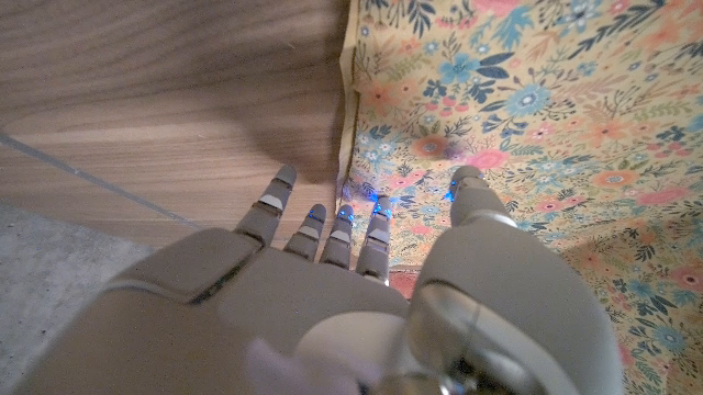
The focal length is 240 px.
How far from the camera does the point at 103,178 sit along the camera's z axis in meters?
0.243

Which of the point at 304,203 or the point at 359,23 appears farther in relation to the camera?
the point at 304,203

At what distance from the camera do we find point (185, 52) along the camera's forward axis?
0.117 m

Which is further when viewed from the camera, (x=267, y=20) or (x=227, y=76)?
(x=227, y=76)

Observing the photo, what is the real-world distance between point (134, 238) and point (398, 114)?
1.901 ft

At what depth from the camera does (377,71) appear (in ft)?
0.344

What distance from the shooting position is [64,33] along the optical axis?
11.1 centimetres

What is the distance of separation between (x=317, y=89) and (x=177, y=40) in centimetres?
6.5

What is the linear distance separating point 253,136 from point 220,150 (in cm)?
3.7

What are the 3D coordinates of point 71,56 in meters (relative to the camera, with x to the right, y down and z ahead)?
(-0.142, -0.069, 0.122)

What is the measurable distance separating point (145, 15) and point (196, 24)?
0.020 metres

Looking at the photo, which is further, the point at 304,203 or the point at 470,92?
the point at 304,203

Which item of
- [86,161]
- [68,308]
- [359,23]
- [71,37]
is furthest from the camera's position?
[68,308]

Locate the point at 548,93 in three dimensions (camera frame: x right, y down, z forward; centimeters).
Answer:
(8.3, -4.5, 10.5)

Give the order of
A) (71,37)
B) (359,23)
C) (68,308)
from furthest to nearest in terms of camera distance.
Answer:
(68,308)
(71,37)
(359,23)

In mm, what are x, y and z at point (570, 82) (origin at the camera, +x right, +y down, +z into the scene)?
(89, -47, 101)

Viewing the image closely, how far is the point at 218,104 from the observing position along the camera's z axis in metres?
0.145

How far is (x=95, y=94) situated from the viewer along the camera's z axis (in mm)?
144

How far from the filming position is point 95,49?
0.118 m

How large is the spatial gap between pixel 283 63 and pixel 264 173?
0.116 metres

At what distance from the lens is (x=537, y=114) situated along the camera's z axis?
113mm

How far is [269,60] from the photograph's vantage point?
11.8 cm

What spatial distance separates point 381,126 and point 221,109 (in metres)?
0.099
